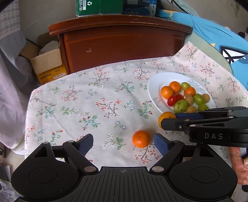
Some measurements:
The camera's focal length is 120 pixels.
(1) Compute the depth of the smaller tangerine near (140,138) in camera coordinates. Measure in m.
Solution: 0.177 m.
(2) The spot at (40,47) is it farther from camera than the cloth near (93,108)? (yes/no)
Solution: Yes.
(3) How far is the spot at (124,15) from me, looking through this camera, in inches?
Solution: 8.9 in.
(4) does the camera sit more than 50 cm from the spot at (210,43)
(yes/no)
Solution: No.
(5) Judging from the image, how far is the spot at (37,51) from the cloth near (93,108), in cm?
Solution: 51.1 cm.
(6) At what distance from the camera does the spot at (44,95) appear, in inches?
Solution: 10.0 in.
